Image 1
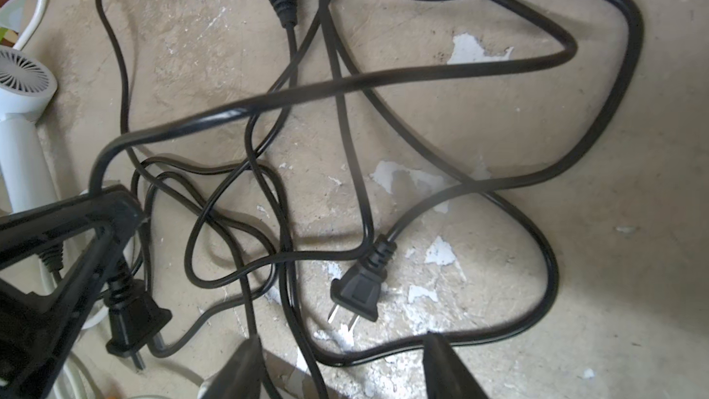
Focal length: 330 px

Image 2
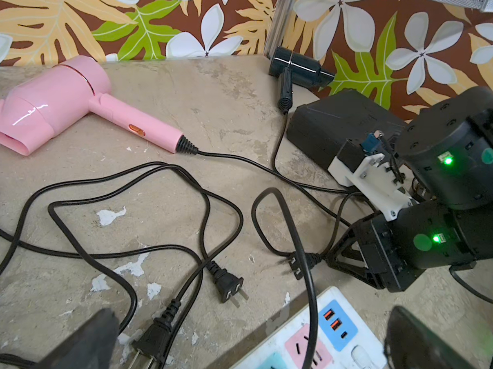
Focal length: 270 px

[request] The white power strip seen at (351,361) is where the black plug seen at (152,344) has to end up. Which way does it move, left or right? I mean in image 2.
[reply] right
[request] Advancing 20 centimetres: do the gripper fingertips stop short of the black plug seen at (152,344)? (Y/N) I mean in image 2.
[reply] N
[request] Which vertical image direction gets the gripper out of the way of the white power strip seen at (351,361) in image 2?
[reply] up
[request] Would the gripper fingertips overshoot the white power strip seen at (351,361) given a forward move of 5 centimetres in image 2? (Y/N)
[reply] N
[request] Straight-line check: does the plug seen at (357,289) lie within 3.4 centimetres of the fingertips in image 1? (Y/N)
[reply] N
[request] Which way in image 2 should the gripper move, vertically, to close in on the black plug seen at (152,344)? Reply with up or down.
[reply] down
